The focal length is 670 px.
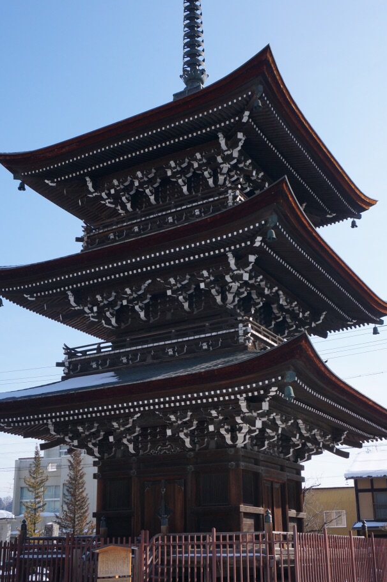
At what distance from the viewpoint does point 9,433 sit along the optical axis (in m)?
22.0

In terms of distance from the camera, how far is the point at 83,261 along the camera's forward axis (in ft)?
67.5

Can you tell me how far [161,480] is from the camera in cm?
1939

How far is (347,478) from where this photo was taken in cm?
4832

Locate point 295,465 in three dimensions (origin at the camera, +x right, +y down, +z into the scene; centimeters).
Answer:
(344, 587, 2256)

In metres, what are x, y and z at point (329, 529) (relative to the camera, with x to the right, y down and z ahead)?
(10.61, 18.63, 52.18)

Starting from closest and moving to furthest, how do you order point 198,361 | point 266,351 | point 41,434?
point 266,351
point 198,361
point 41,434

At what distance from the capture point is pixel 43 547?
17.0m

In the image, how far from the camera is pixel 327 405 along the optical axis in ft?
62.9

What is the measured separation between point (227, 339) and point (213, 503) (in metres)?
4.55

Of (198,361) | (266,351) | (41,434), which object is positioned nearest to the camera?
(266,351)

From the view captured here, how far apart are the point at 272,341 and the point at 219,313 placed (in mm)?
1841

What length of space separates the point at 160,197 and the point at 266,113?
189 inches

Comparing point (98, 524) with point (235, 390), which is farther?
point (98, 524)

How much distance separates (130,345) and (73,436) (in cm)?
332

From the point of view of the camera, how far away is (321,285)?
74.1 ft

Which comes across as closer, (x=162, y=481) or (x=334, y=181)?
(x=162, y=481)

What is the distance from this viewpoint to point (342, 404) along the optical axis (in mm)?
19283

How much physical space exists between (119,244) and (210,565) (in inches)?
368

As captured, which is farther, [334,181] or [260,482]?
[334,181]

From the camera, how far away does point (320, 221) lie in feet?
87.1

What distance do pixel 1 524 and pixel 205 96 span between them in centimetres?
3356

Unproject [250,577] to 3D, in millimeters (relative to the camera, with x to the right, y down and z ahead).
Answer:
(1417, 7142, 16586)
